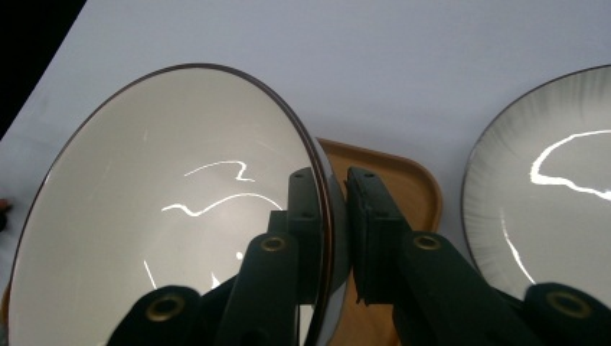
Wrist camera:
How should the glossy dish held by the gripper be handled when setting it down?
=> Lower it gently and keep a steady grip on its rim so it doesn't slip or chip.
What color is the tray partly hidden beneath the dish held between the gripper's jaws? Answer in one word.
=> Brown
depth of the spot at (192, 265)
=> About 15.7 centimetres.
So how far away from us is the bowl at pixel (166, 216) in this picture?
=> About 15.9 centimetres.
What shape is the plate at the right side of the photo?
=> Round
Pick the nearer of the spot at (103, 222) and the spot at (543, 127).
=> The spot at (103, 222).
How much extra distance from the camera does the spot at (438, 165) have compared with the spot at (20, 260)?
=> About 9.9 centimetres.
